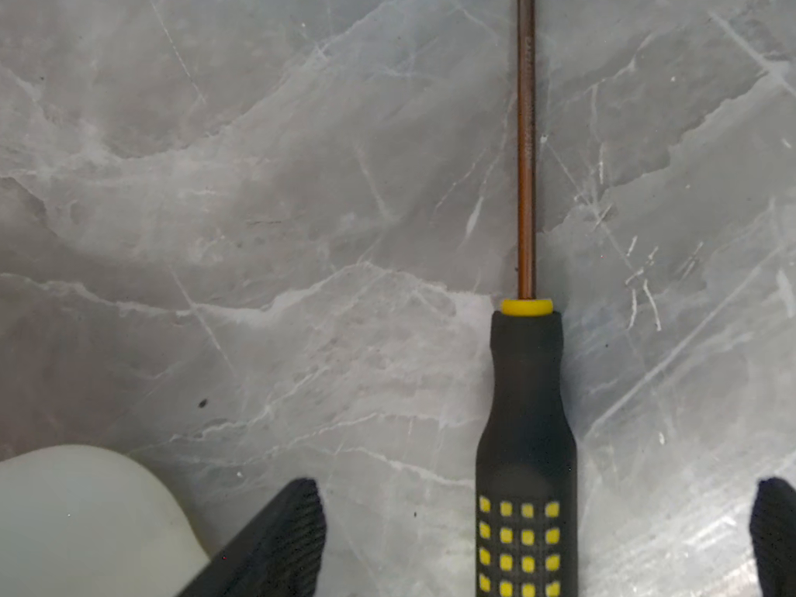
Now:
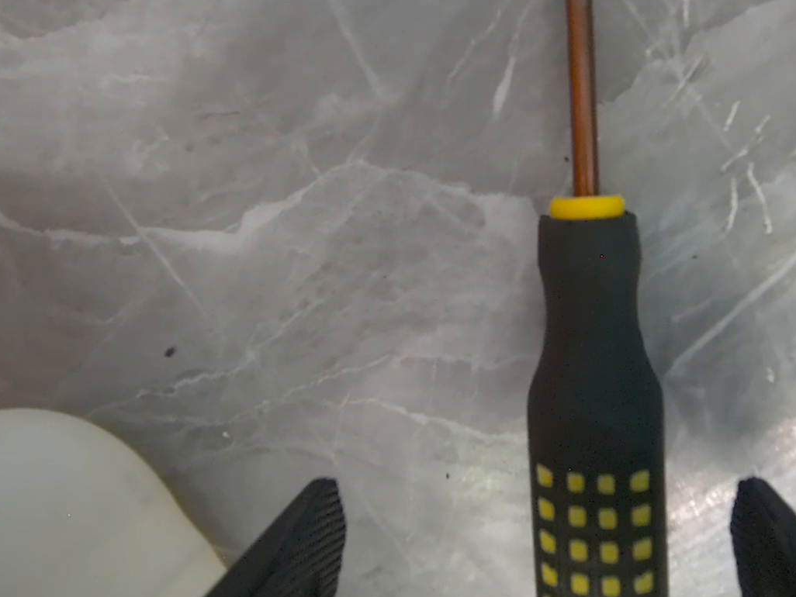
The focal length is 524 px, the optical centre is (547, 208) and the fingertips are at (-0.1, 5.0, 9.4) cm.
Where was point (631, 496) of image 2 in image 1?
[546, 520]
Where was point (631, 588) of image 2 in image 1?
[543, 593]
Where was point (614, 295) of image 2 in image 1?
[542, 370]
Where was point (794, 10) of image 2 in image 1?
[673, 177]
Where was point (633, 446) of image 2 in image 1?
[550, 481]
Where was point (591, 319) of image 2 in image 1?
[525, 387]
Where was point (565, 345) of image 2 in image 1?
[506, 405]
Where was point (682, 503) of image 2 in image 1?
[594, 539]
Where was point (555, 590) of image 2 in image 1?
[488, 595]
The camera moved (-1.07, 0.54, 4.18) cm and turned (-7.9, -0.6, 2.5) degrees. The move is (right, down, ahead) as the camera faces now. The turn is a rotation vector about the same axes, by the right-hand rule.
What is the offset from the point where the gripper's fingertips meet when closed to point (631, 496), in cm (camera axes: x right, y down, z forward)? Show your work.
In image 1: (546, 520)
Lens distortion: small
With the camera's turn undone = (546, 520) rotated by (7.9, 0.6, -2.5) degrees = (563, 429)
Shift in x = 563 - 631 = -68 px
Pixels from centre = 563 - 547 = 16 px
Depth = (focal length · move right - pixels from centre · move ahead) / shift = (524 · (-1.07) - 16 · 4.18) / (-68) = (-560.68 - 66.88) / (-68) = -627.56 / (-68) = 9.2 cm
Right of the camera ≈ 1.5 cm
Down from the camera ≈ 4.8 cm
From the fingertips = (right, down, depth) - fingertips = (1.5, 4.8, 9.2) - (-0.1, 5.0, 9.4) = (1.6, -0.2, -0.2) cm
If I closed now, would that point be between the fingertips? yes
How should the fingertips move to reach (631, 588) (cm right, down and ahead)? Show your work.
In image 1: (543, 593)
Lens distortion: small
With the camera's turn undone = (543, 593) rotated by (7.9, 0.6, -2.5) degrees = (563, 491)
Shift in y = 491 - 588 = -97 px
Pixels from centre = 491 - 208 = 283 px
Depth = (focal length · move down - pixels from centre · move ahead) / shift = (524 · 0.54 - 283 · 4.18) / (-97) = (282.96 - 1182.94) / (-97) = -899.98 / (-97) = 9.3 cm
Right of the camera ≈ 1.5 cm
Down from the camera ≈ 6.3 cm
From the fingertips = (right, down, depth) - fingertips = (1.5, 6.3, 9.3) - (-0.1, 5.0, 9.4) = (1.6, 1.3, -0.1) cm
If I closed now, would that point be between the fingertips? maybe
